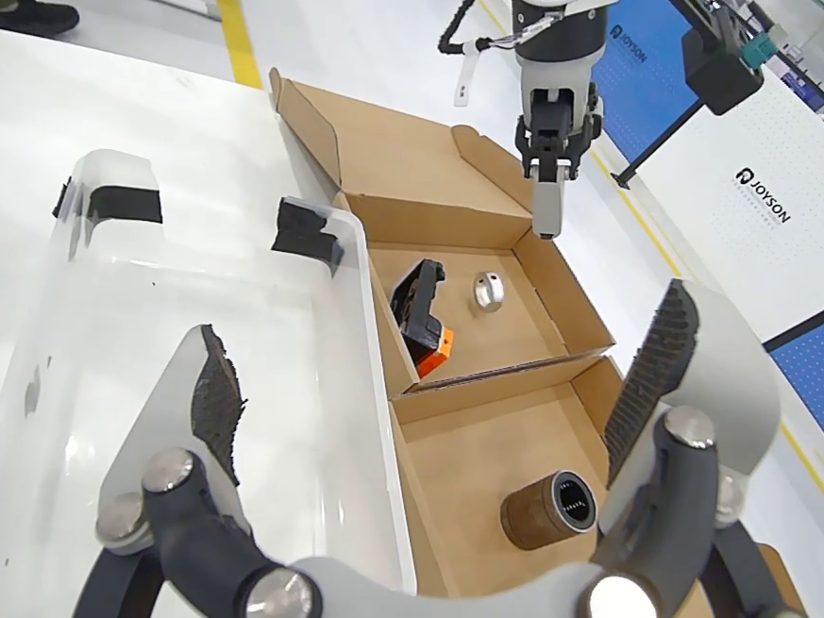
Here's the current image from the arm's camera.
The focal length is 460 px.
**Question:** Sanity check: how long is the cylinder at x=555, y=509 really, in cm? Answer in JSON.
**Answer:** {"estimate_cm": 8.3}

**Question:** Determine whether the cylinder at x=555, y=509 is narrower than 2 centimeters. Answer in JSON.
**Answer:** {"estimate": false}

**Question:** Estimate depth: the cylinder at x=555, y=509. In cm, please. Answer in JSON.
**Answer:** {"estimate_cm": 36.0}

